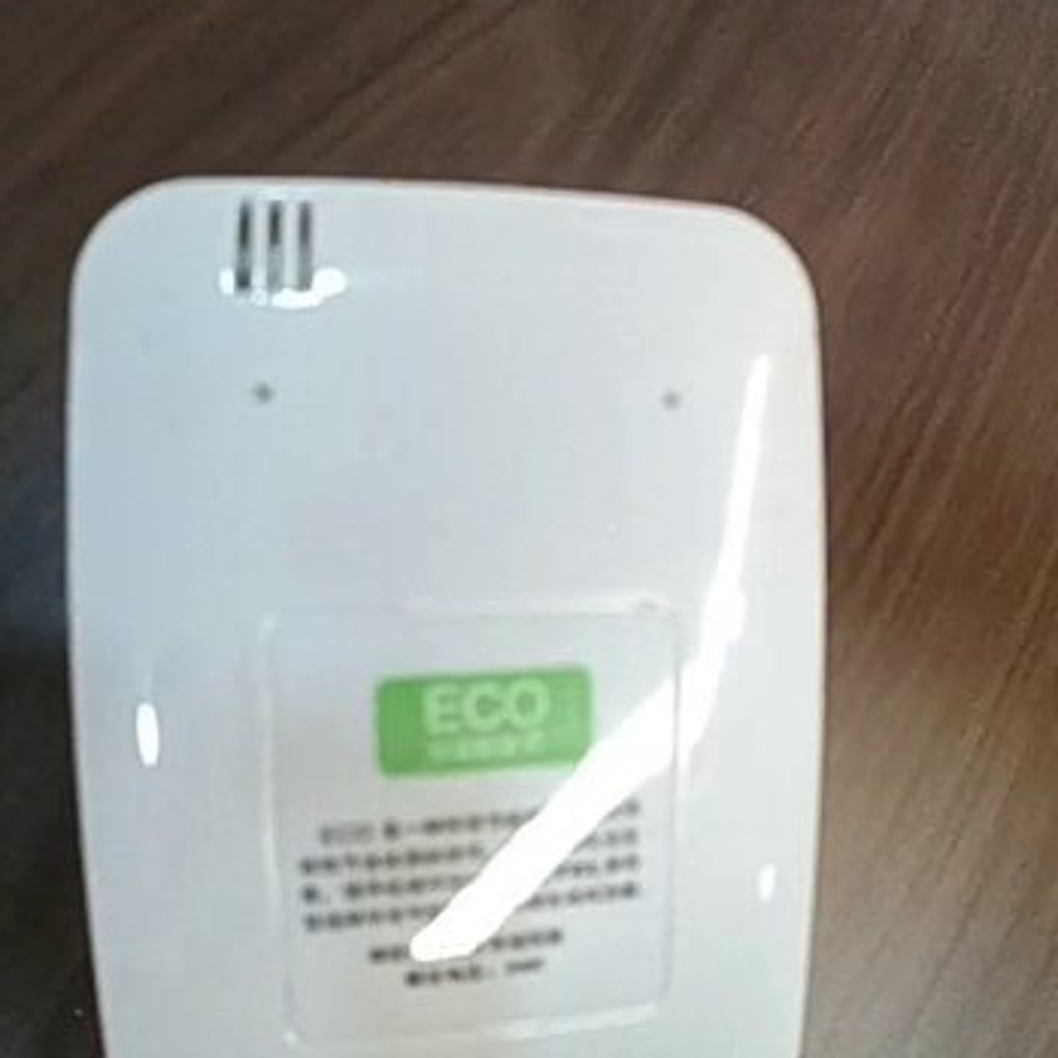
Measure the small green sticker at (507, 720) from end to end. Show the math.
Real size ≈ 1.4 cm
Opposite edges: (378, 729), (590, 715)
Size in the image = √((590 − 378)² + (729 − 715)²) = 212 px
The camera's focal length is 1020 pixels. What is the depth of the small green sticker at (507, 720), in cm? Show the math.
Distance = focal length × real size ÷ size in the image = 1020 × 1.4 ÷ 212 = 6.7 cm
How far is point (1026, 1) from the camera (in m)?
0.201
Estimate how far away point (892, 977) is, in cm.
13.7
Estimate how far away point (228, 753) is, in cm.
6.3
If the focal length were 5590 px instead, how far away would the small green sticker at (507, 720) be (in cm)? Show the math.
Distance = focal length × real size ÷ size in the image = 5590 × 1.4 ÷ 212 = 36.9 cm
